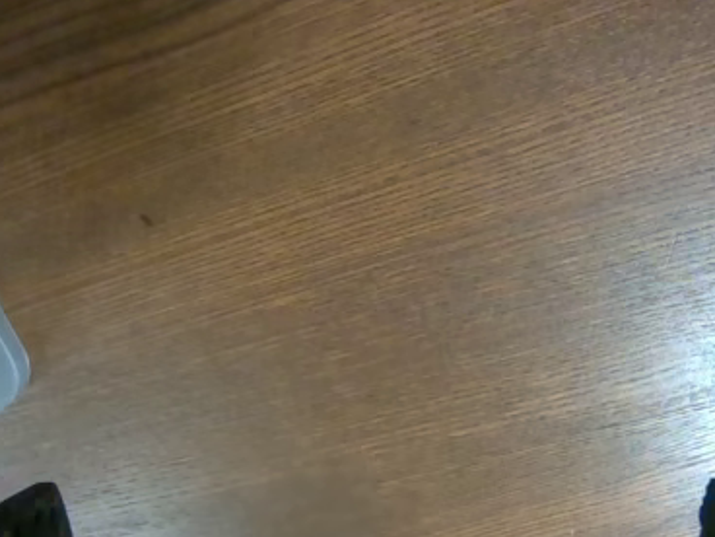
How far off is point column 362, row 195 from whoever took this picture? A rough figure will do. It's 243 millimeters away.
Point column 278, row 516 further away than point column 344, row 80? yes
Which one is more distant from the lens: point column 276, row 43 or point column 35, row 372? That's point column 35, row 372.
How far from the camera would you say point column 399, row 300 is? A rough figure will do. 252 millimeters from the camera.
Determine whether point column 661, row 491 is positioned at a distance of less than 200 millimeters from the camera. no
